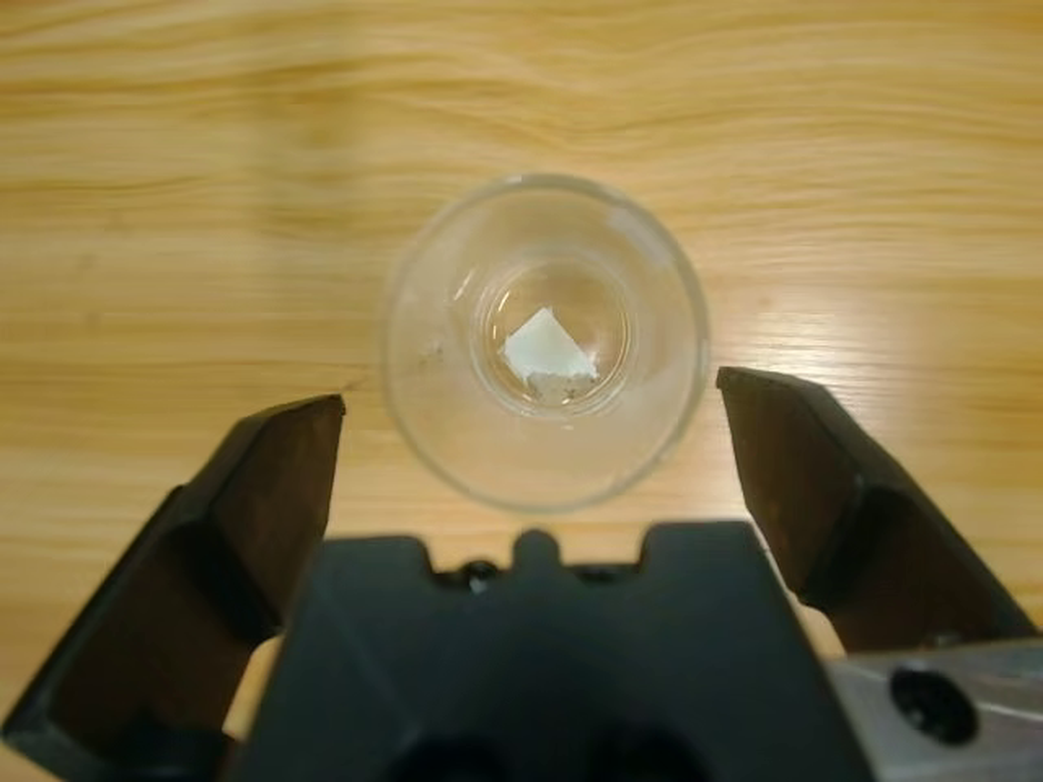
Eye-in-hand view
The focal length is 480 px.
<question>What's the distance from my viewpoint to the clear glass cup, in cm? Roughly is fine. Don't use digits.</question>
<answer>nineteen centimetres</answer>
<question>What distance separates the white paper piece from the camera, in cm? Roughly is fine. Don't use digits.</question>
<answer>nineteen centimetres</answer>
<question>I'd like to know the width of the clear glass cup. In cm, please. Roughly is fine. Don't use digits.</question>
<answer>thirteen centimetres</answer>
